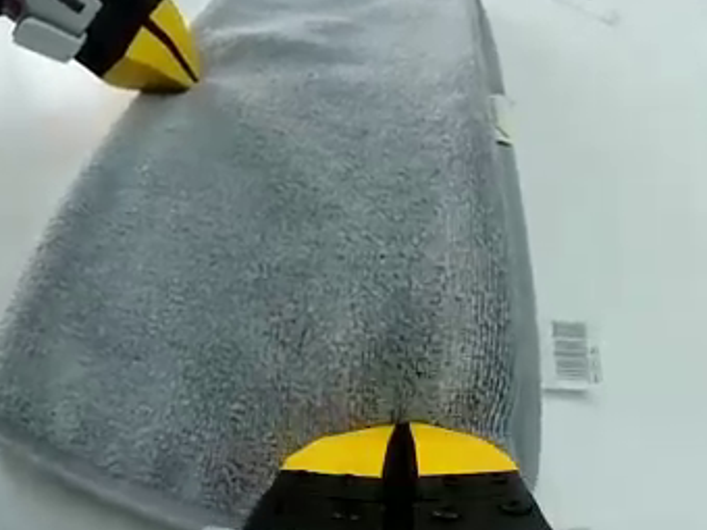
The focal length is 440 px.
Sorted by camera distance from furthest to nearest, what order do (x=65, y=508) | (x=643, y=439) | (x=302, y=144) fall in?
1. (x=302, y=144)
2. (x=643, y=439)
3. (x=65, y=508)

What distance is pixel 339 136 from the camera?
0.175 metres

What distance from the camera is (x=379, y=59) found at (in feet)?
0.677

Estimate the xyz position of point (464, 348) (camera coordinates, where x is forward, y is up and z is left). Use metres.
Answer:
(0.126, -0.025, -0.032)

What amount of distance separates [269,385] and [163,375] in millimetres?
33

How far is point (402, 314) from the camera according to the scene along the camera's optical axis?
133mm

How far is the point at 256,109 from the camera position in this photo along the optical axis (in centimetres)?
18.5

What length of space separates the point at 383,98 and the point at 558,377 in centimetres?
13.8

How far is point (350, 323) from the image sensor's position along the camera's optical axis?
5.22 inches

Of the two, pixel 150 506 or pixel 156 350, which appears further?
pixel 156 350

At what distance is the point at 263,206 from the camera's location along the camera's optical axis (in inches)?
6.17

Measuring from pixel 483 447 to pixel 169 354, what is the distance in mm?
93

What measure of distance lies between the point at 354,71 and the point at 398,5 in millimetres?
85

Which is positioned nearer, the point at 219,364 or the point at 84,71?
the point at 219,364

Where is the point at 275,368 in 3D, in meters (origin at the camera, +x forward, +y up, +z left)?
(0.126, -0.031, 0.023)

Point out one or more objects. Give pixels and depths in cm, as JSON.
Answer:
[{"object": "small white label", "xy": [574, 354], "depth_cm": 14.2}, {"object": "towel", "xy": [300, 202], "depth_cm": 15.8}]

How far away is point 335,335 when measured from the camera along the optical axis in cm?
13.1

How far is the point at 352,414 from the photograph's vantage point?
0.388ft
